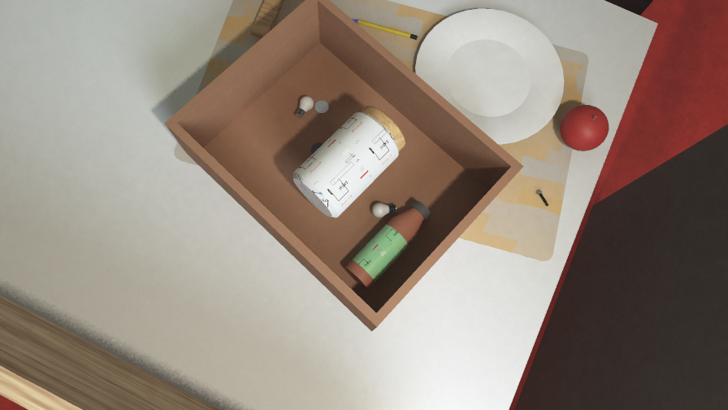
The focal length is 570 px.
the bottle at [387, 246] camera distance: 81.8 cm.
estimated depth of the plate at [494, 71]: 95.1 cm.
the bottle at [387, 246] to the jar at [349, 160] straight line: 14.8 cm.
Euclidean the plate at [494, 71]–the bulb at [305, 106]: 32.4 cm.
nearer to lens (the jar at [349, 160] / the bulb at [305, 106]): The jar.
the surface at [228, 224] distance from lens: 86.8 cm.
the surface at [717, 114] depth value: 188.7 cm.
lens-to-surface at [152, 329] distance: 82.2 cm.
